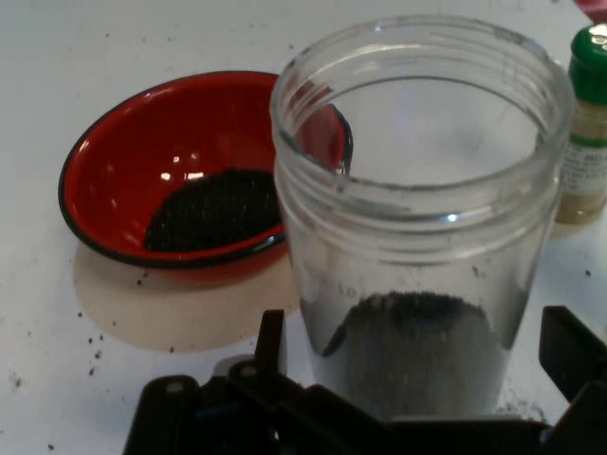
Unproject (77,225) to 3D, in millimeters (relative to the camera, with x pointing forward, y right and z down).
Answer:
(281, -110, -1)

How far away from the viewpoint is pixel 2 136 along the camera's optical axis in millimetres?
448

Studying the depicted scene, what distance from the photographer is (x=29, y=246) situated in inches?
14.32

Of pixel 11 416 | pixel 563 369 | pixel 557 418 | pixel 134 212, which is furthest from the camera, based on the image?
pixel 134 212

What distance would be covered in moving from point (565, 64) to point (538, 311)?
0.222 m

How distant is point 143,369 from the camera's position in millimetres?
295

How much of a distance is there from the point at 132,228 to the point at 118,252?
3.24 inches

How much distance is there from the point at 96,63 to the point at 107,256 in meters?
0.300

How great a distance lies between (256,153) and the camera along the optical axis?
1.234 ft

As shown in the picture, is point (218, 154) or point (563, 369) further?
point (218, 154)

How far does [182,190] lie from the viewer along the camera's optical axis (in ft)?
1.216

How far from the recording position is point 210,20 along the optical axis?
0.535 metres

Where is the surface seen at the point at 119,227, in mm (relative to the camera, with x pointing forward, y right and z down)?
(334, -107, 0)

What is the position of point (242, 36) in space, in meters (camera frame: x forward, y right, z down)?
(0.509, -0.055, -0.169)

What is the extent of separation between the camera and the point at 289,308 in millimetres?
309

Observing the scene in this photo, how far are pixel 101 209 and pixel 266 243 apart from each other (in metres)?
0.116

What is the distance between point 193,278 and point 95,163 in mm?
102

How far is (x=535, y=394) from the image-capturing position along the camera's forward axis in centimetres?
26.1

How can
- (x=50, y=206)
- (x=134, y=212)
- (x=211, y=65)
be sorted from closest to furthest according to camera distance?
(x=134, y=212) → (x=50, y=206) → (x=211, y=65)

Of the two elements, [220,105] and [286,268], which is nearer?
[286,268]

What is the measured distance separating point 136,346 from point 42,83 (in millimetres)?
297

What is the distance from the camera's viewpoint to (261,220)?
1.126 ft

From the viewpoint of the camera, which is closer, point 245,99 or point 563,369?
point 563,369
